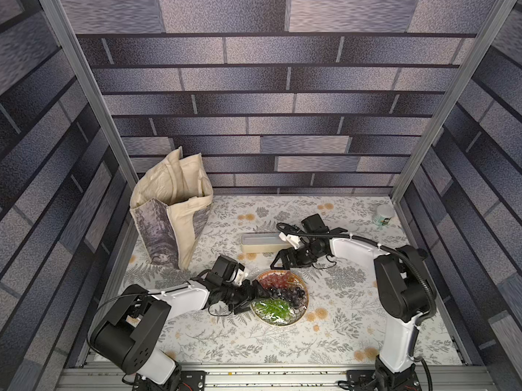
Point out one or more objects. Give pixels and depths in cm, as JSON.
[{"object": "white green small can", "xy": [384, 212], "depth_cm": 108.5}]
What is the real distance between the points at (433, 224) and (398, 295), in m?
0.652
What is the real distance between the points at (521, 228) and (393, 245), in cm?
41.5
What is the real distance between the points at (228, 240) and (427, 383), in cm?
77.0
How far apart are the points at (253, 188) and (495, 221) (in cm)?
86.0
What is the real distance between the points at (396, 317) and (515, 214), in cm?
46.6
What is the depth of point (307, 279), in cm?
97.7
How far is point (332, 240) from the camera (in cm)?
71.0
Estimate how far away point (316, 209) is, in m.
1.193
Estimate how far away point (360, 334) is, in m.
0.851
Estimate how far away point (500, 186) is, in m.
0.729
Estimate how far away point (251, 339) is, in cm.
84.1
